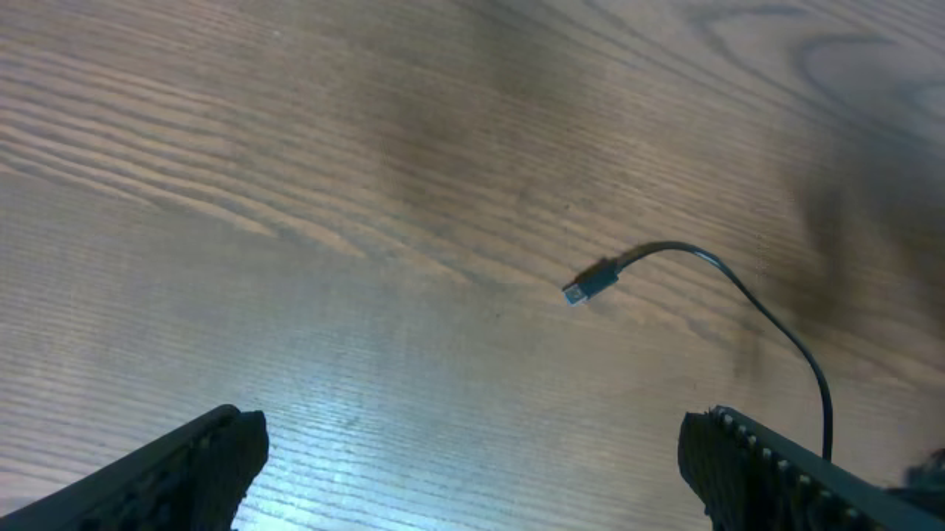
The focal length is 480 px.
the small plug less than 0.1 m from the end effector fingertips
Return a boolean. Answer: false
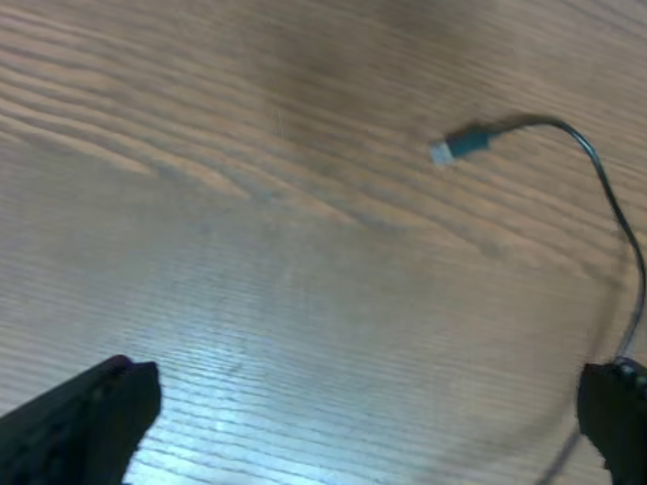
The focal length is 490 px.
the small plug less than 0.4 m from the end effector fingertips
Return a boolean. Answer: true
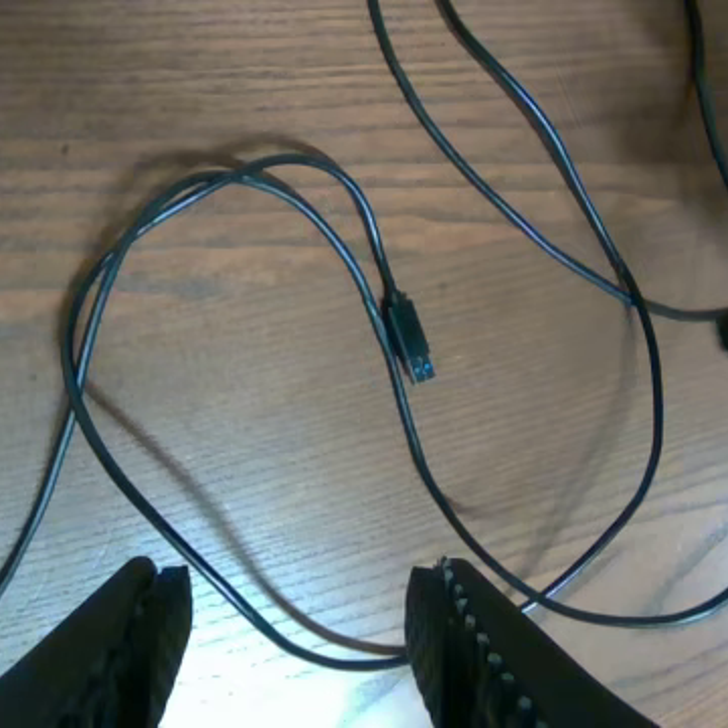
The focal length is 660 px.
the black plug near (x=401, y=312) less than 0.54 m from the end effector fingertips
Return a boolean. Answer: true
